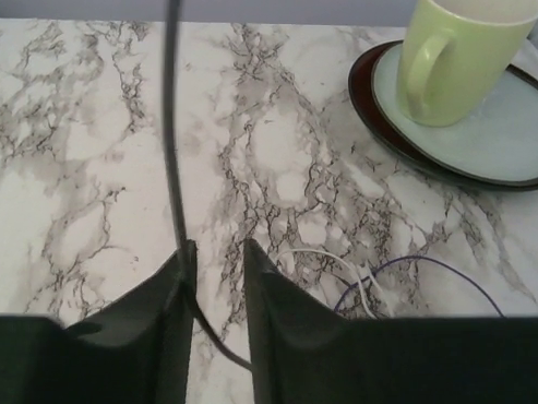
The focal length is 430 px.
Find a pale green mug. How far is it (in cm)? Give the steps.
Location: (455, 40)
Edge pixels: (412, 17), (501, 72)
Span in the image = sqrt((501 - 412)^2 + (72 - 17)^2) = 105 px
Real span: about 7.9 cm
Distance from the camera = focal length * real span / span in the image = 430 * 7.9 / 105 = 32.4 cm
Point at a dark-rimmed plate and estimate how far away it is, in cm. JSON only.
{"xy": [521, 144], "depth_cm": 36.2}
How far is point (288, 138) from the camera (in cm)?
37.8
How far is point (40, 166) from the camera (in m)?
0.33
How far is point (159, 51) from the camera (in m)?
0.44
